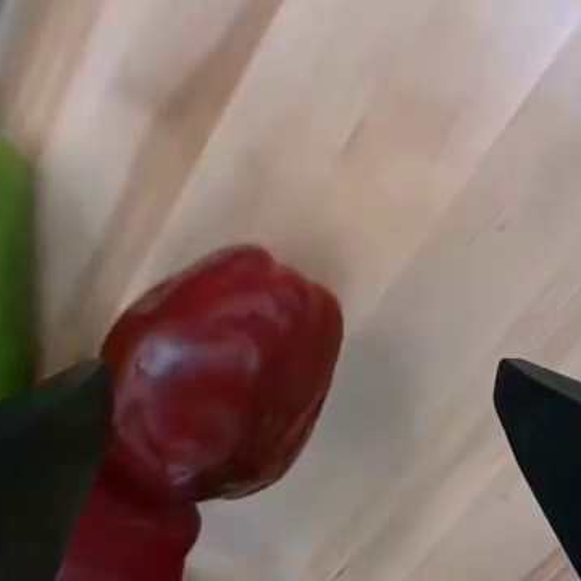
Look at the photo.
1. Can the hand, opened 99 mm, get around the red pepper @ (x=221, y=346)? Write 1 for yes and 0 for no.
1
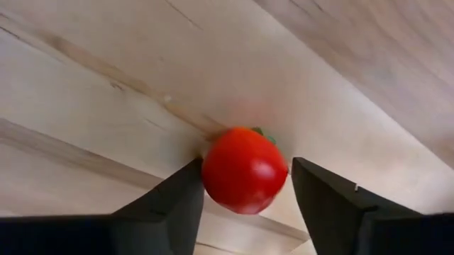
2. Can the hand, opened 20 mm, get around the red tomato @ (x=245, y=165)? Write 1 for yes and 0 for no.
0
